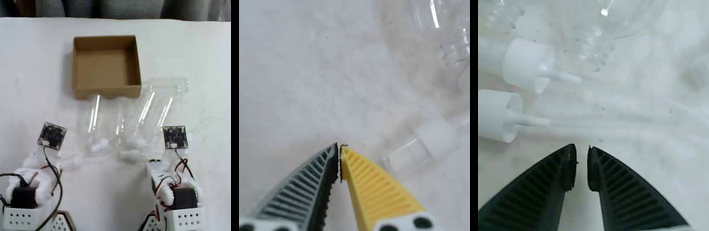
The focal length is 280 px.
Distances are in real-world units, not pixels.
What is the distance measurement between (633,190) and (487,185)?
7.7 centimetres

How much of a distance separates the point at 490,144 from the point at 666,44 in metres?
0.102

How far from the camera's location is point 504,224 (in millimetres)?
86

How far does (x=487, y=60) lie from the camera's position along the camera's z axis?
131 mm

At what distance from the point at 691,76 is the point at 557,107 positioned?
0.225ft

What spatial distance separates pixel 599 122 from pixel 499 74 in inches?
2.06

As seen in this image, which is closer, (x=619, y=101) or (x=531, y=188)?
(x=531, y=188)

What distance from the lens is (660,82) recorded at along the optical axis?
142 millimetres

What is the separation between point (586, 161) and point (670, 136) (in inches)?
1.69

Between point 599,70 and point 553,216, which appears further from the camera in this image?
point 599,70

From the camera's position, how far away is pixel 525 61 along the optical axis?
0.408ft

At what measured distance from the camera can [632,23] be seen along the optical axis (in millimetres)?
146

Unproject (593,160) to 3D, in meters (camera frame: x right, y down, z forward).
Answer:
(0.000, 0.019, 0.122)

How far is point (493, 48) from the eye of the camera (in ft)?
0.423

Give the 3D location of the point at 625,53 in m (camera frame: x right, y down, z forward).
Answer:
(0.017, -0.032, 0.144)

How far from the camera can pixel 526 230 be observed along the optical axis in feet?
0.277

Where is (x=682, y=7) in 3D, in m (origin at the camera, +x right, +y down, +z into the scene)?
(0.045, -0.055, 0.146)

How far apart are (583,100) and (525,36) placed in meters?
0.045

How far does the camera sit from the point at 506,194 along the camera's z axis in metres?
0.099

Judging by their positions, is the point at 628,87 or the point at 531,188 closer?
the point at 531,188

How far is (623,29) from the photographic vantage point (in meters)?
0.145
